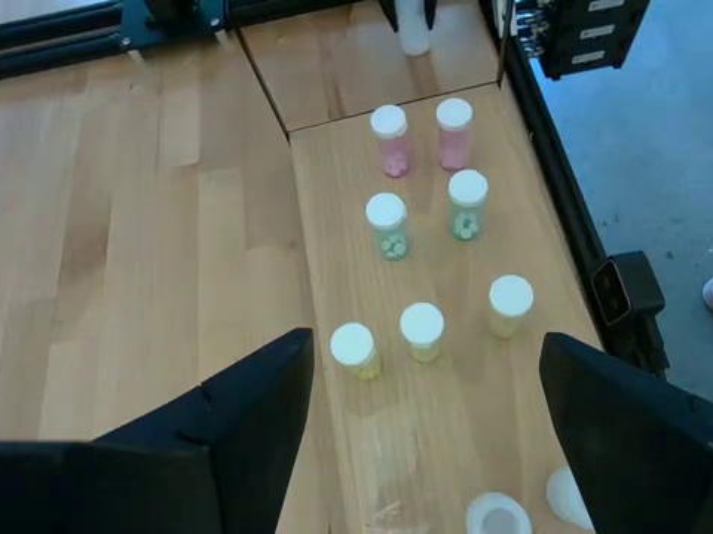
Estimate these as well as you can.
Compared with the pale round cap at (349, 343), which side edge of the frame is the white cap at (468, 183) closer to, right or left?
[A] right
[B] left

A

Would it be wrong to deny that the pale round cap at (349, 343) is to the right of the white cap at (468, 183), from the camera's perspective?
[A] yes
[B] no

B

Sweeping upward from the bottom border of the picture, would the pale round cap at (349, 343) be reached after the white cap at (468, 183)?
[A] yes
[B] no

B

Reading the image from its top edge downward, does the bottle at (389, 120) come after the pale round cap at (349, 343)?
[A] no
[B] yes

A

